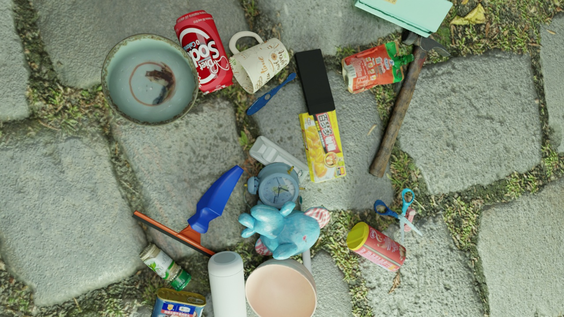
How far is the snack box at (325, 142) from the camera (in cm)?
86.7
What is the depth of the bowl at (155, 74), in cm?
73.4
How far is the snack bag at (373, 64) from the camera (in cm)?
85.7
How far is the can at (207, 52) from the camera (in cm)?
76.1
